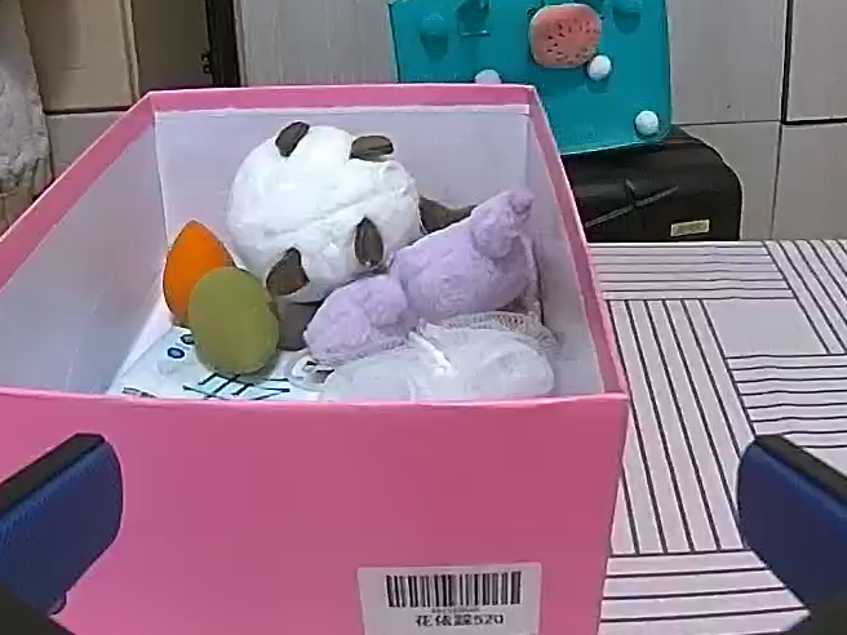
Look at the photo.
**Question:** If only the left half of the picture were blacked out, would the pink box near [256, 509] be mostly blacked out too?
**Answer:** Yes.

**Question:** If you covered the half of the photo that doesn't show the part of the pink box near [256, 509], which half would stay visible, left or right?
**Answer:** Left.

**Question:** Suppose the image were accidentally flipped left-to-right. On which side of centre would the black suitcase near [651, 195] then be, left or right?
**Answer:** Left.

